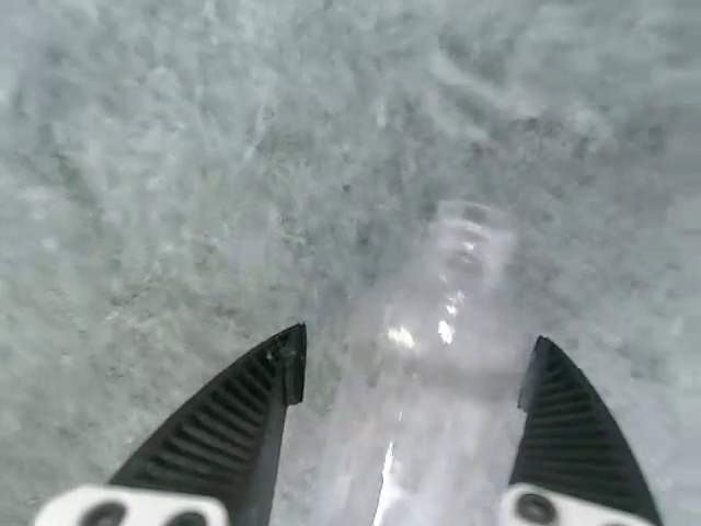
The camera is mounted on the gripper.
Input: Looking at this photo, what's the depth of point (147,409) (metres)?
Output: 0.168 metres.
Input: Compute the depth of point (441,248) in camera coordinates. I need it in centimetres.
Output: Maybe 14.2 centimetres.
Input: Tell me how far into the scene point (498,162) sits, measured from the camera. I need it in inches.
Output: Point (498,162) sits about 5.2 inches away.
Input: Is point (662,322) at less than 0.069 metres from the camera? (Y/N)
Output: N.
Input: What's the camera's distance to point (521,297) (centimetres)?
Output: That's 14.7 centimetres.
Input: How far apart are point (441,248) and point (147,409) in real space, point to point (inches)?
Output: Best guess: 4.4 inches.
